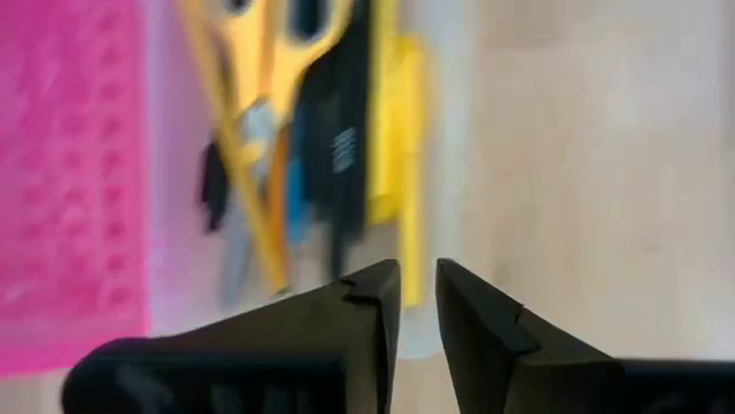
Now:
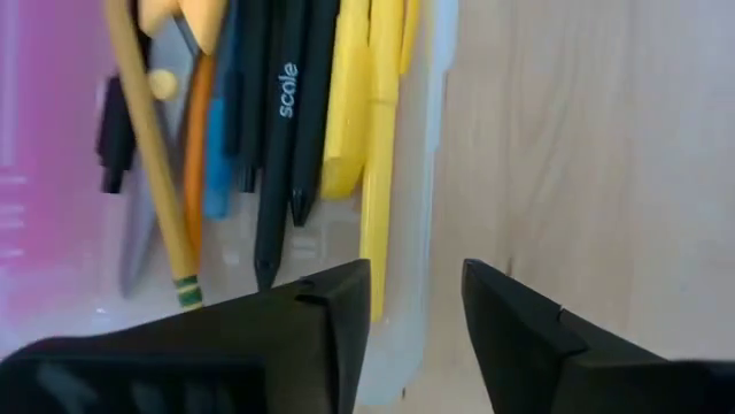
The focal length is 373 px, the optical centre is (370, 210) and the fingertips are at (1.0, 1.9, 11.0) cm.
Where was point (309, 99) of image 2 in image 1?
[360, 155]
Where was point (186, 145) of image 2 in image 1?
[271, 192]
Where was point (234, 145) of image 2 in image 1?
[309, 191]
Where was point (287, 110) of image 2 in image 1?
[345, 164]
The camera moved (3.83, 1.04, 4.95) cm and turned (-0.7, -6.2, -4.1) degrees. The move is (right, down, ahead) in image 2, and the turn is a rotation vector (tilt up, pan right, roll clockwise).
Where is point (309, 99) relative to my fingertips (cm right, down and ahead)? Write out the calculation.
Match in image 1: (360, 155)
Lens distortion: small
Corrected for the turn = (360, 155) rotated by (0.7, 6.2, 4.1) degrees = (405, 151)
Disparity in x = 405 - 309 = 96 px
Pixels from centre = 405 - 370 = 35 px
Depth = (focal length · move right - pixels from centre · move ahead) / disparity = (373 · 3.83 - 35 · 4.95) / 96 = (1428.59 - 173.25) / 96 = 1255.34 / 96 = 13.1 cm
Right of the camera = (x - centre x) · depth / focal length = (309 - 370) · 13.1 / 373 = -2.1 cm
Down from the camera = (y - centre y) · depth / focal length = (99 - 210) · 13.1 / 373 = -3.9 cm
Offset = (right, down, depth) - fingertips = (-2.1, -3.9, 13.1) - (1.0, 1.9, 11.0) = (-3.1, -5.8, 2.1) cm
Between the fingers? no
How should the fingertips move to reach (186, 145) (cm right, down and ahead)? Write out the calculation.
Match in image 1: (271, 192)
Lens distortion: small
Corrected for the turn = (271, 192) rotated by (0.7, 6.2, 4.1) degrees = (315, 182)
Disparity in x = 315 - 186 = 129 px
Pixels from centre = 315 - 370 = -55 px
Depth = (focal length · move right - pixels from centre · move ahead) / disparity = (373 · 3.83 - (-55) · 4.95) / 129 = (1428.59 - (-272.25)) / 129 = 1700.84 / 129 = 13.2 cm
Right of the camera = (x - centre x) · depth / focal length = (186 - 370) · 13.2 / 373 = -6.5 cm
Down from the camera = (y - centre y) · depth / focal length = (145 - 210) · 13.2 / 373 = -2.3 cm
Offset = (right, down, depth) - fingertips = (-6.5, -2.3, 13.2) - (1.0, 1.9, 11.0) = (-7.5, -4.2, 2.2) cm
Between the fingers? no
